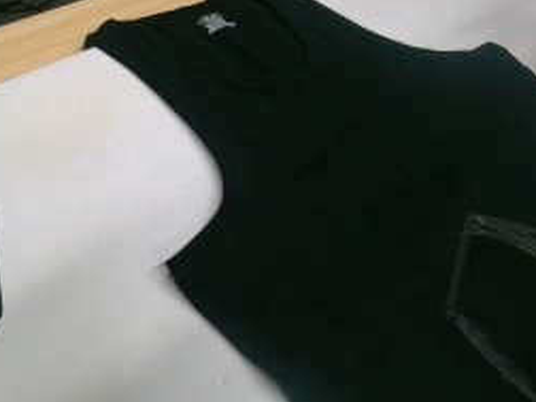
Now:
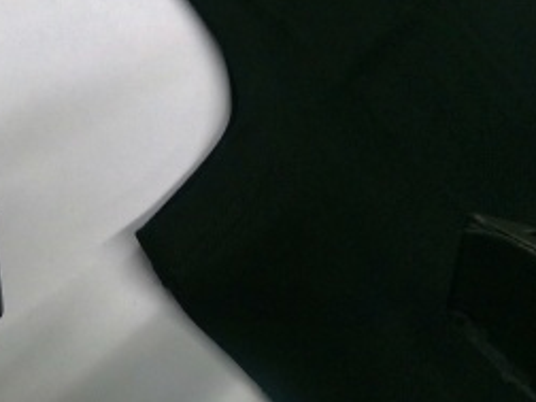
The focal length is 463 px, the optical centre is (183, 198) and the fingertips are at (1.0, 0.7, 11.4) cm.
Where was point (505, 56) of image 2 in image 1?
[410, 156]
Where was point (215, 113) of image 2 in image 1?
[213, 200]
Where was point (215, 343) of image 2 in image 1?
[223, 334]
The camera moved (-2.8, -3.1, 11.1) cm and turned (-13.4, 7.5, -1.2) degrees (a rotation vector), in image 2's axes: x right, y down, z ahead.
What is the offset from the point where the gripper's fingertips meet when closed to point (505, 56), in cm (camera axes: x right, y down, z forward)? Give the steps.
In image 1: (410, 156)
Lens distortion: small
Corrected for the turn = (410, 156) rotated by (13.4, -7.5, 1.2) degrees = (349, 52)
Disparity in x = 349 - 505 = -156 px
Pixels from centre = 349 - 183 = 166 px
Depth = (focal length × move right - pixels from centre × move ahead) / disparity = (463 × (-2.8) - 166 × 11.1) / (-156) = (-1296.4 - 1842.6) / (-156) = -3139 / (-156) = 20.1 cm
Right of the camera = (x - centre x) × depth / focal length = (505 - 183) × 20.1 / 463 = 14.0 cm
Down from the camera = (y - centre y) × depth / focal length = (56 - 198) × 20.1 / 463 = -6.2 cm
From the fingertips = (right, down, depth) - fingertips = (14.0, -6.2, 20.1) - (1.0, 0.7, 11.4) = (13.0, -6.9, 8.7) cm
Would the fingertips close on that exact spot? no
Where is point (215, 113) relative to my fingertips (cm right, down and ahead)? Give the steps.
In image 1: (213, 200)
Lens distortion: small
Corrected for the turn = (213, 200) rotated by (13.4, -7.5, 1.2) degrees = (153, 90)
Disparity in x = 153 - 215 = -62 px
Pixels from centre = 153 - 183 = -30 px
Depth = (focal length × move right - pixels from centre × move ahead) / disparity = (463 × (-2.8) - (-30) × 11.1) / (-62) = (-1296.4 - (-333)) / (-62) = -963.4 / (-62) = 15.5 cm
Right of the camera = (x - centre x) × depth / focal length = (215 - 183) × 15.5 / 463 = 1.1 cm
Down from the camera = (y - centre y) × depth / focal length = (113 - 198) × 15.5 / 463 = -2.8 cm
From the fingertips = (right, down, depth) - fingertips = (1.1, -2.8, 15.5) - (1.0, 0.7, 11.4) = (0.1, -3.5, 4.1) cm
Would the fingertips close on that exact spot? no
